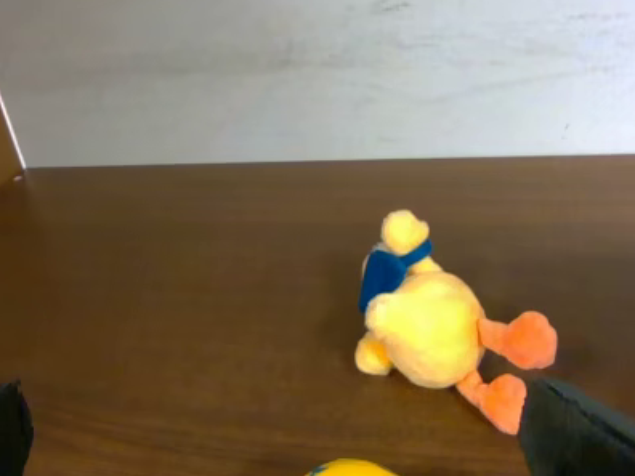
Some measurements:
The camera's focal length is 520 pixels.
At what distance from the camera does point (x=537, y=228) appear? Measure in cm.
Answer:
47.0 cm
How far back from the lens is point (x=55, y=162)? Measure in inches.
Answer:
28.0 in
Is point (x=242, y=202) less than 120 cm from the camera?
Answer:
yep
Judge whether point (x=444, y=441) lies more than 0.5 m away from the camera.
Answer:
nope
